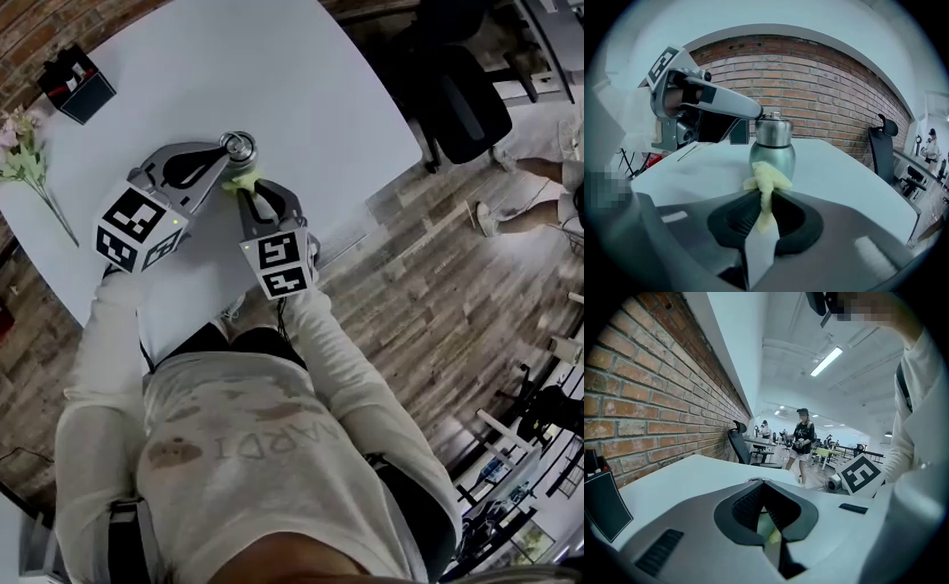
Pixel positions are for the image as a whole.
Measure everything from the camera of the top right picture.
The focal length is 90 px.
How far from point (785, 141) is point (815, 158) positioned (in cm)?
26.1

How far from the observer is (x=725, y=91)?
0.081m

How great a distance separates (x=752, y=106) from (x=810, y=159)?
282 mm

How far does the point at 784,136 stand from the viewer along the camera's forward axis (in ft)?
0.337

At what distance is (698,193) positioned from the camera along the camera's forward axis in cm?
14.2

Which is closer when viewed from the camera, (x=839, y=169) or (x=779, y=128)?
(x=779, y=128)

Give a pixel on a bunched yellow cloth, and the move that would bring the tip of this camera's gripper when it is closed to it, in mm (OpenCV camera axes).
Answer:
[766,182], offset (7, -9, -6)

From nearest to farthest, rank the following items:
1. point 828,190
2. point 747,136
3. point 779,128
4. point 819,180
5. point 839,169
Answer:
point 779,128 < point 828,190 < point 819,180 < point 839,169 < point 747,136

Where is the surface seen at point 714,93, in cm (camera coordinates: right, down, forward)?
(-5.7, -5.7, 7.8)

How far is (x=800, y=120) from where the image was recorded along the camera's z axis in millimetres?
543

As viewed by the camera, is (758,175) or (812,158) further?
(812,158)

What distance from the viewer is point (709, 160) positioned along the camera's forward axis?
0.259 m

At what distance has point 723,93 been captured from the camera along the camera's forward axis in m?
0.081

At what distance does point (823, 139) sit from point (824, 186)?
0.521 meters

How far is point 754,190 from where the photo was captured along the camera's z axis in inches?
3.92

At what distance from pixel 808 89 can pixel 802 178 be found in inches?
21.60

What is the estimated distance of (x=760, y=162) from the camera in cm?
12.0

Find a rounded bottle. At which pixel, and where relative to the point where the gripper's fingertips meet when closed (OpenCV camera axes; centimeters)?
(775, 150), offset (1.8, -4.8, -0.2)

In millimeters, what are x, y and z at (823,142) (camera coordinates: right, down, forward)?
(363, -25, 488)
